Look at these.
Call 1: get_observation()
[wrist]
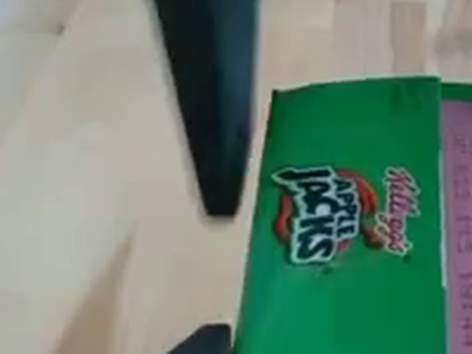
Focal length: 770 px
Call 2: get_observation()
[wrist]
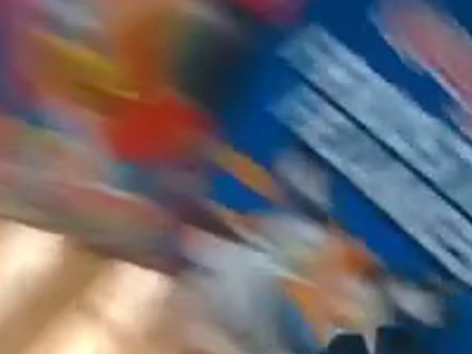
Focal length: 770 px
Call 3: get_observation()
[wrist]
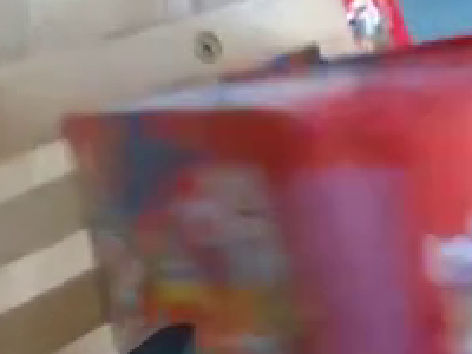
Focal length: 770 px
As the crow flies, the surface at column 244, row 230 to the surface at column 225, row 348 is 22 millimetres.
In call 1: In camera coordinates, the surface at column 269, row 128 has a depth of 121 millimetres.
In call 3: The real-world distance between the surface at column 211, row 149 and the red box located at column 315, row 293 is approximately 31 millimetres.
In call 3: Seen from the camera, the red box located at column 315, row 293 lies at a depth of 112 millimetres.
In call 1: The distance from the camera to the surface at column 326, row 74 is 337 millimetres.
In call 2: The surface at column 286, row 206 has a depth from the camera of 143 millimetres.
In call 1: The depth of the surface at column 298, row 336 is 93 millimetres.
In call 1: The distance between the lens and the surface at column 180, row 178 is 303 millimetres.
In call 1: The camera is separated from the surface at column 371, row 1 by 373 millimetres.
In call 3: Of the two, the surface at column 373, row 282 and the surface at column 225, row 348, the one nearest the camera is the surface at column 373, row 282.
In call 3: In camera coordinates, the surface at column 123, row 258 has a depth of 165 millimetres.
